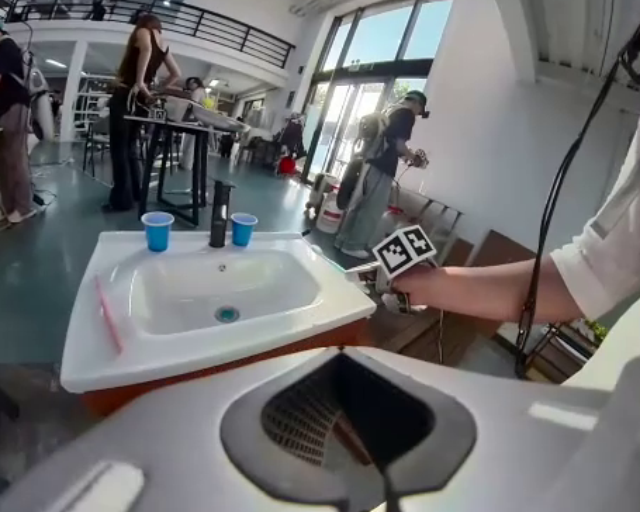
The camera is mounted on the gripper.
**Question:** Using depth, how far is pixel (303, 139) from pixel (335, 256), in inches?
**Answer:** ~138.9 inches.

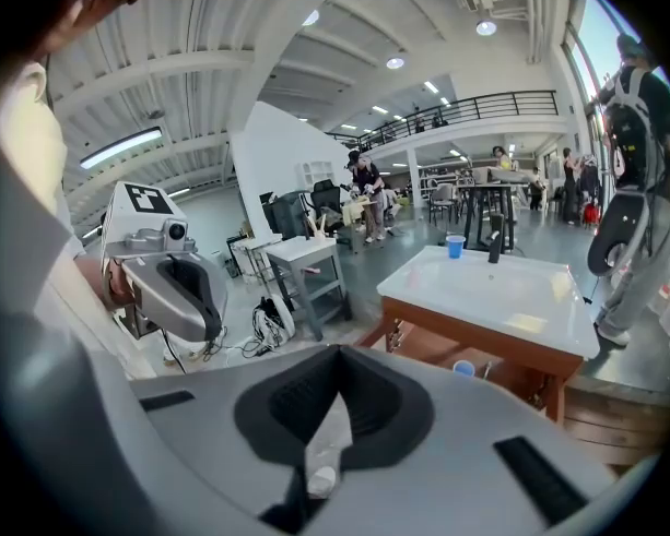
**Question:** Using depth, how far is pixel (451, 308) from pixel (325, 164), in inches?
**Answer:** ~178.4 inches.

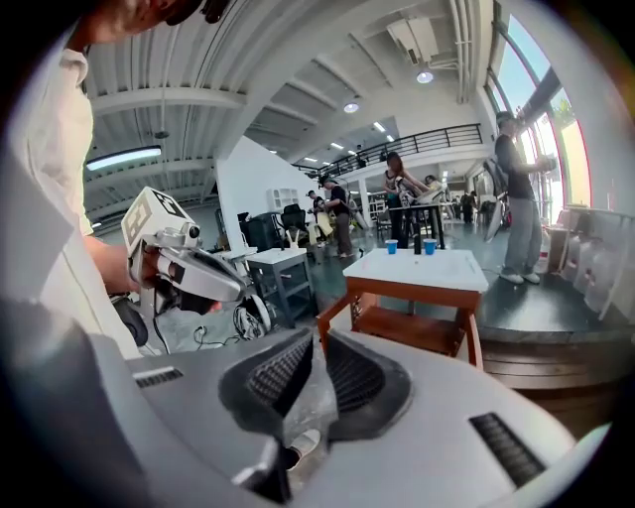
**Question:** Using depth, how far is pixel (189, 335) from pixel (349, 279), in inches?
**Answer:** ~84.6 inches.

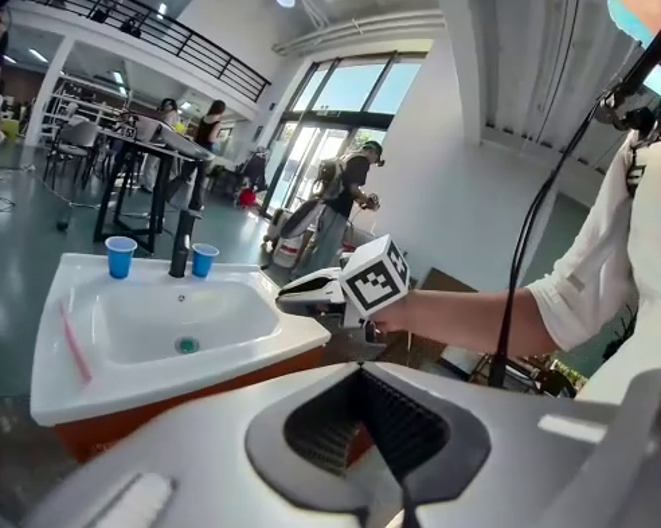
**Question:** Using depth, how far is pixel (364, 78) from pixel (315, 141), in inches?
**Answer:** ~64.5 inches.

